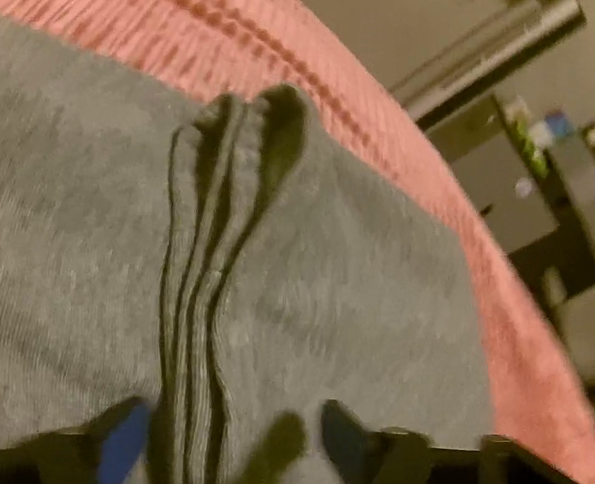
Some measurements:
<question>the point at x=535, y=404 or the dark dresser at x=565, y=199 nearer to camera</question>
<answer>The point at x=535, y=404</answer>
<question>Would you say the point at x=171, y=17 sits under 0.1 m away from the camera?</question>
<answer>No</answer>
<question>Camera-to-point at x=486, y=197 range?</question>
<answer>1.5 m</answer>
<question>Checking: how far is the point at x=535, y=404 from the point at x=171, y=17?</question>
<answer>0.5 m</answer>
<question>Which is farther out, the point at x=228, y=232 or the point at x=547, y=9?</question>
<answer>The point at x=547, y=9</answer>
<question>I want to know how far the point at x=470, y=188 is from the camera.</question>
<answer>1.5 m</answer>
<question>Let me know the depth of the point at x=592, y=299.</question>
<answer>1.4 m</answer>
